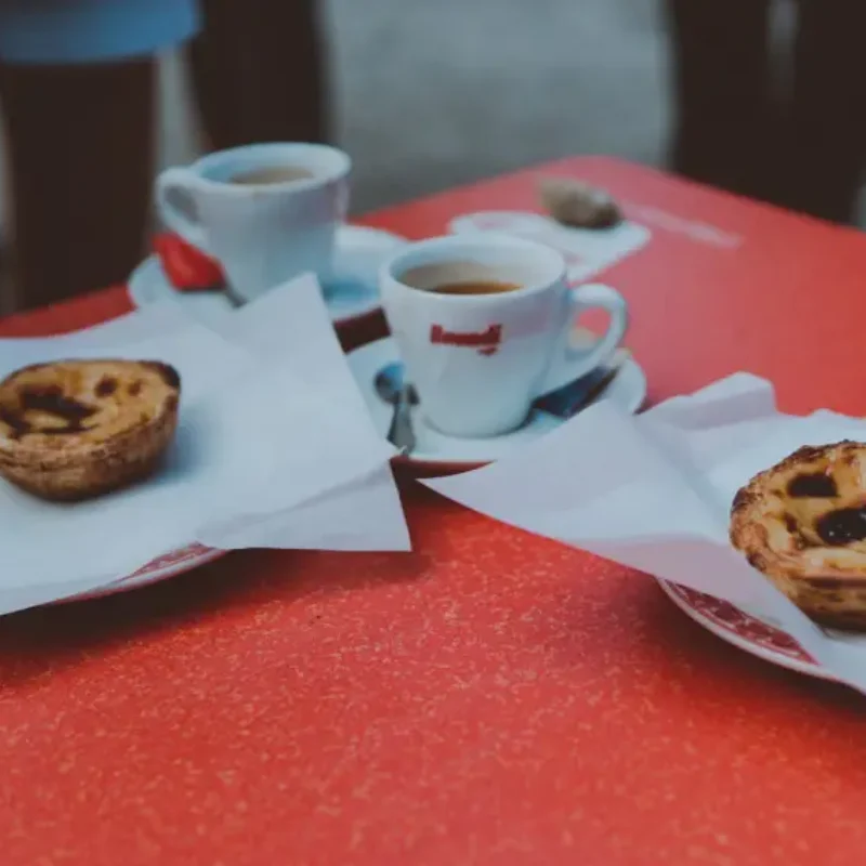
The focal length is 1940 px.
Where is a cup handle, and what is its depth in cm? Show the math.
Location: (613, 329)
Edge pixels: (593, 369), (601, 284)
Size in pixels = sqrt((601 - 593)^2 + (369 - 284)^2) = 85 px
Actual size: about 3.2 cm
Depth = focal length * actual size / size in pixels = 1940 * 3.2 / 85 = 73.0 cm
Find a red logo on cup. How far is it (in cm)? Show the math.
Location: (469, 339)
Edge pixels: (430, 336), (501, 341)
Size in pixels = sqrt((501 - 430)^2 + (341 - 336)^2) = 71 px
Actual size: about 2.5 cm
Depth = focal length * actual size / size in pixels = 1940 * 2.5 / 71 = 68.3 cm
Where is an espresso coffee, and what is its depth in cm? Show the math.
Location: (476, 287)
Edge pixels: (432, 289), (521, 286)
Size in pixels = sqrt((521 - 432)^2 + (289 - 286)^2) = 89 px
Actual size: about 3.3 cm
Depth = focal length * actual size / size in pixels = 1940 * 3.3 / 89 = 71.9 cm
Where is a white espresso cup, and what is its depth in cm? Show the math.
Location: (488, 328)
Edge pixels: (389, 322), (622, 335)
Size in pixels = sqrt((622 - 389)^2 + (335 - 322)^2) = 233 px
Actual size: about 8.4 cm
Depth = focal length * actual size / size in pixels = 1940 * 8.4 / 233 = 69.9 cm
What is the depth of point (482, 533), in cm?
66.3
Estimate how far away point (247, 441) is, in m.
0.682
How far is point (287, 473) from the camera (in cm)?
66.0
